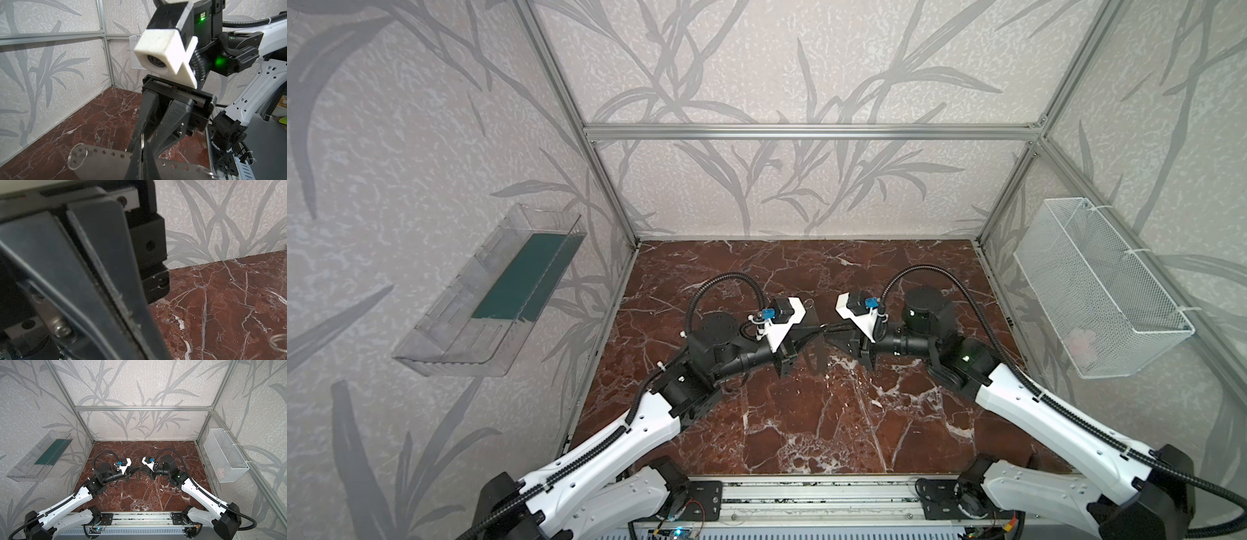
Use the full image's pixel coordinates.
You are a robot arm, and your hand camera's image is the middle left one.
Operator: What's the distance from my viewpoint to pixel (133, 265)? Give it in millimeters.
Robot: 87 mm.
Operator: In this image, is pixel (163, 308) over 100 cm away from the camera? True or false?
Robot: False.
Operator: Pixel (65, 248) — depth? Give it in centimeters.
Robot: 8.8 cm.
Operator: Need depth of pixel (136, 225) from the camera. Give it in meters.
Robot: 0.135 m.
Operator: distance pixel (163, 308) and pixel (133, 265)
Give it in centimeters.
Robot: 49.9 cm.
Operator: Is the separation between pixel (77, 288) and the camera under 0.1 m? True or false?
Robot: True.
